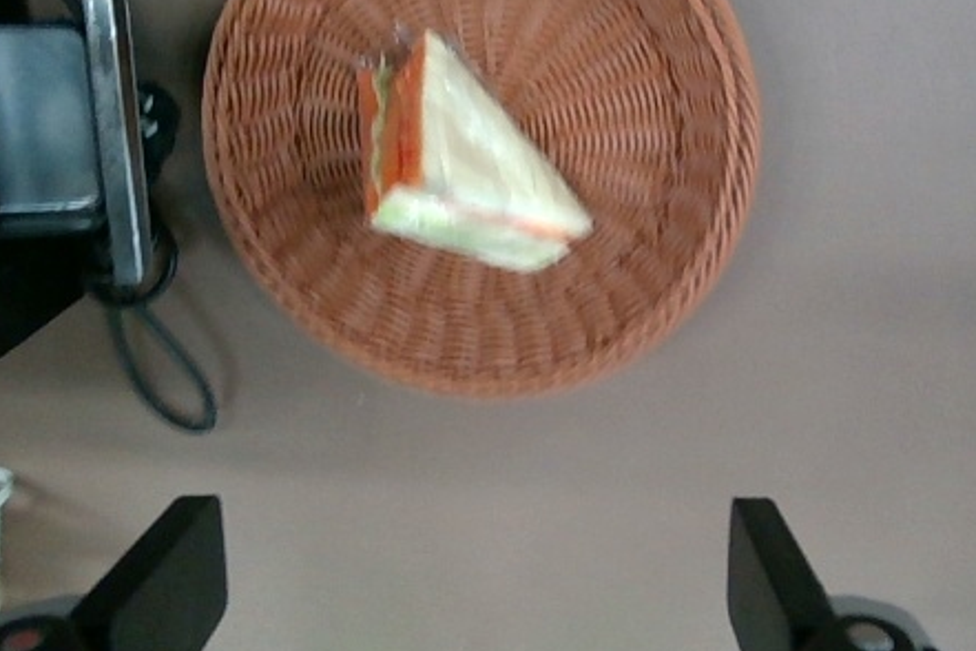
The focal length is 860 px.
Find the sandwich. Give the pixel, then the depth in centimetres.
(465, 158), 40.5 centimetres

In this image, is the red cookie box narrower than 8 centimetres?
no red cookie box visible

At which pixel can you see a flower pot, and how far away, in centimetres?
not in this picture

